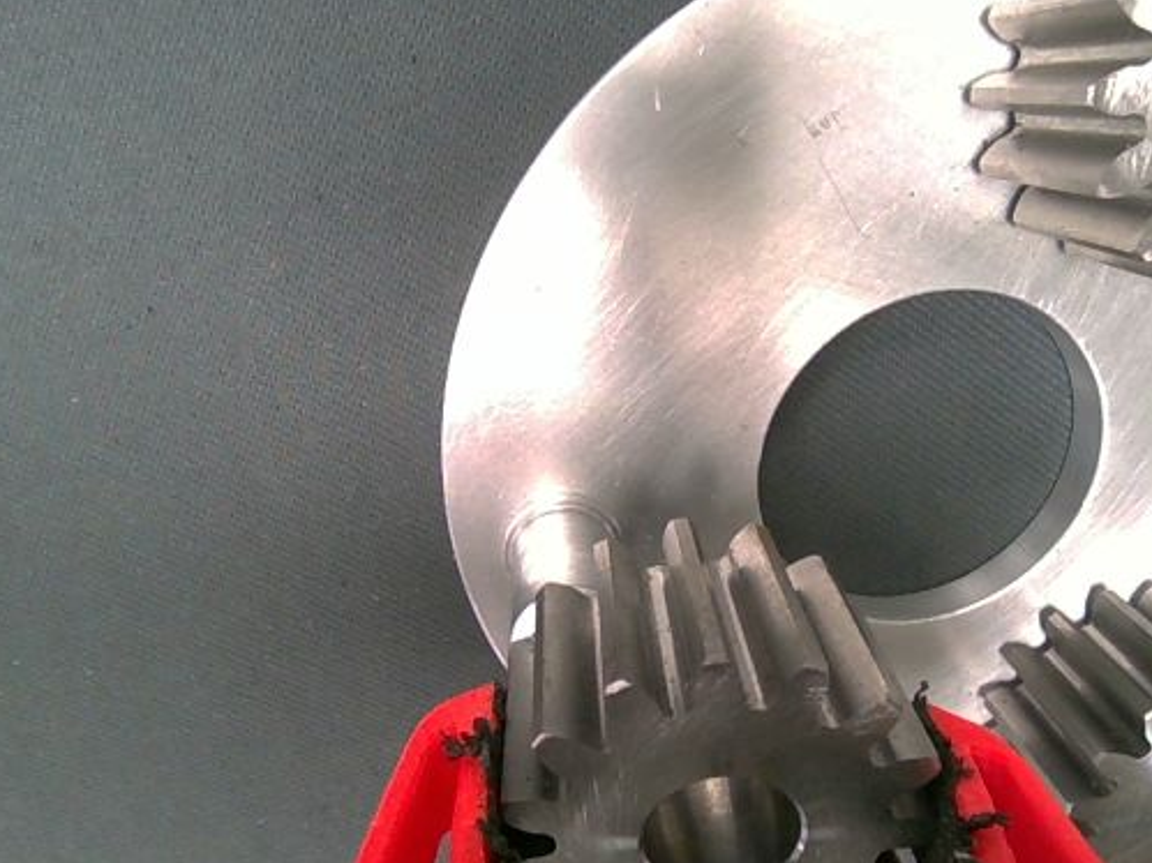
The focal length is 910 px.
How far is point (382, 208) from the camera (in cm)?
11.8
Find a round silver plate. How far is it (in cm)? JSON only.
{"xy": [767, 181], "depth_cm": 10.7}
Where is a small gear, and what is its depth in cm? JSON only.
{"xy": [716, 753], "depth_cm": 8.0}
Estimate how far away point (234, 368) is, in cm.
12.4
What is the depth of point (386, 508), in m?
0.14
